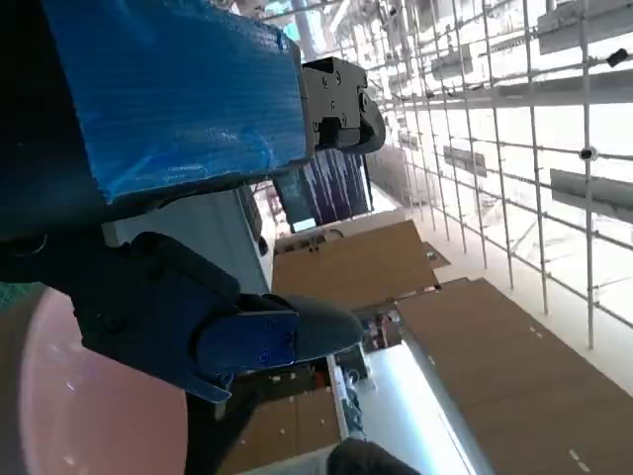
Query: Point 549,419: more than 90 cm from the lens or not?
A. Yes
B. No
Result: A
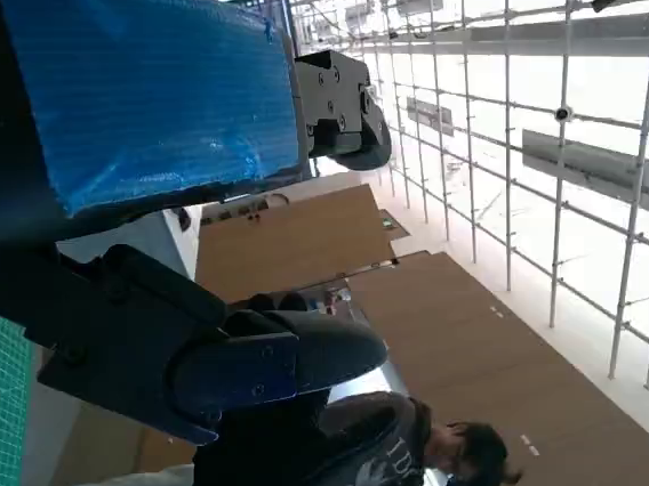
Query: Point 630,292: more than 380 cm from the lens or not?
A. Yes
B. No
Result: B
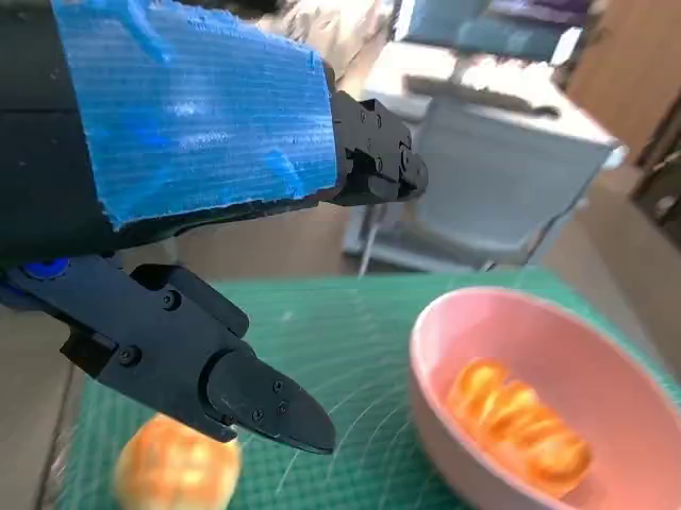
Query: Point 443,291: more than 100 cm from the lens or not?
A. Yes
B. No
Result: B
